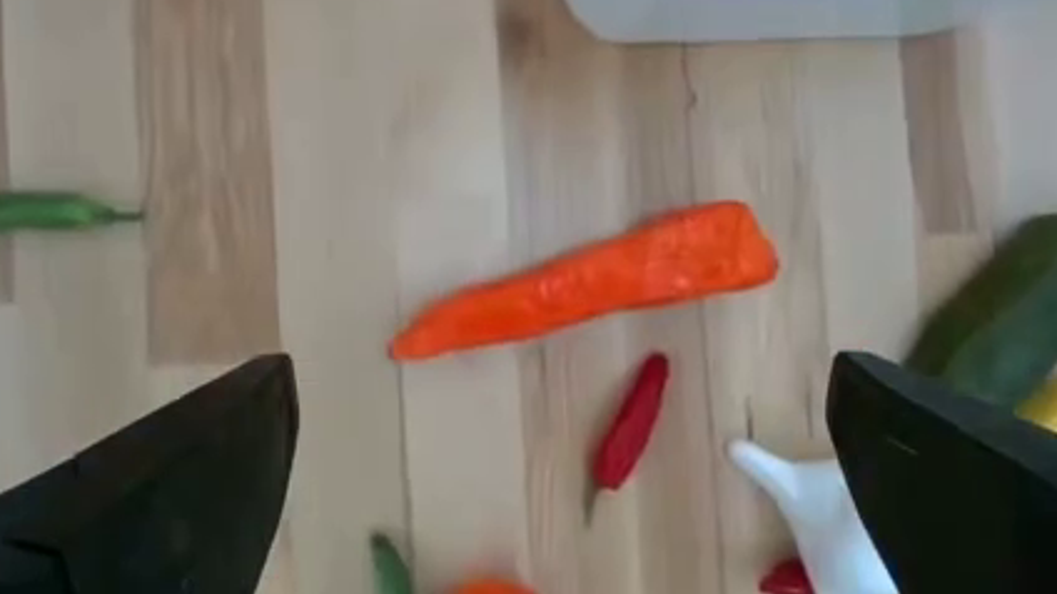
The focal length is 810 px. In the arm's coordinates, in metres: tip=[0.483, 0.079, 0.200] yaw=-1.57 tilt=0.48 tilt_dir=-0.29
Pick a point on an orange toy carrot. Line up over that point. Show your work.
Orange toy carrot: at (592, 280)
Spot straight below the gripper: (441, 357)
Error right in the image ~ 0.054 m
Error up in the image ~ 0.027 m
Image right, in the arm's axes = (cos(yaw), sin(yaw)) = (cos(-1.57), sin(-1.57)) = (0.001, -1.000)
Image up, in the arm's axes = (-sin(yaw), cos(yaw)) = (1.000, 0.001)
Move = error right * image right + error up * image up = 0.054 * (0.001, -1.000) + 0.027 * (1.000, 0.001) = (0.027, -0.054) m
Target = tip + move = (0.483, 0.079) + (0.027, -0.054) = (0.510, 0.025) m
Length of the move = sqrt(0.027**2 + (-0.054)**2) = 0.060 m
Lined up already (within 0.02 m)? 0.060 >= 0.02, so no
